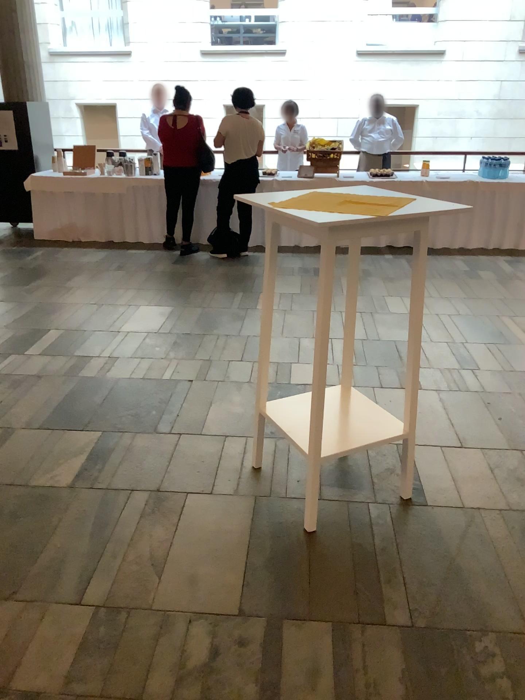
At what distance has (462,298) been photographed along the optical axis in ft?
15.9

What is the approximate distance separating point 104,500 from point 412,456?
53.0 inches

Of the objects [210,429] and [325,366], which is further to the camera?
[210,429]

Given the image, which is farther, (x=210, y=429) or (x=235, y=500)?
(x=210, y=429)

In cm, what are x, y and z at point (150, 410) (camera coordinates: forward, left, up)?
(306, 60, -33)

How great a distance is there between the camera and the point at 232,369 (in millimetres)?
3557

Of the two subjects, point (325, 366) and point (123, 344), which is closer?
point (325, 366)

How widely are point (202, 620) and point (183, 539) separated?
15.5 inches

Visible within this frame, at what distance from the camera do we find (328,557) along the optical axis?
2.08m

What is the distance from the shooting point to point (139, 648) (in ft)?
5.65

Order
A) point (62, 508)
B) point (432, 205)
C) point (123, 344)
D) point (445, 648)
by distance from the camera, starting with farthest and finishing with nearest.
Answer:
point (123, 344) → point (62, 508) → point (432, 205) → point (445, 648)

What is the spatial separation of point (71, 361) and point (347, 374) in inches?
77.8

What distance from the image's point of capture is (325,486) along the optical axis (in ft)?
8.08

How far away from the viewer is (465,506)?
92.3 inches

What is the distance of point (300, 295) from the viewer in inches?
188

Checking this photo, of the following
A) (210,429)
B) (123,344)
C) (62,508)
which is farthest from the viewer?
(123,344)

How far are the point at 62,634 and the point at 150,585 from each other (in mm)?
302

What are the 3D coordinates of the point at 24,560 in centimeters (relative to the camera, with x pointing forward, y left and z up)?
(206, 84, -75)

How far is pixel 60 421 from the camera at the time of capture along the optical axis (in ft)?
9.69

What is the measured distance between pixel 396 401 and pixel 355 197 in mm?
1571

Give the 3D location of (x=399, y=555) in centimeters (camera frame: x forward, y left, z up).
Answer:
(209, -49, -74)

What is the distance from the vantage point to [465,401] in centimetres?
314

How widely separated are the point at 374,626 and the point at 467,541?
1.85ft
